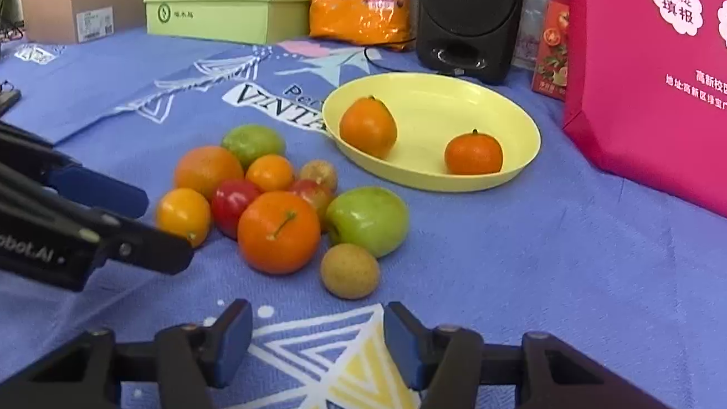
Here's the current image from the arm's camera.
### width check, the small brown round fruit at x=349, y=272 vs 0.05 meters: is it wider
nope

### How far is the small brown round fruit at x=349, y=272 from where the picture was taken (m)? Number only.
0.181

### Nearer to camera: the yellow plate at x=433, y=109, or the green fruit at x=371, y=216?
green fruit

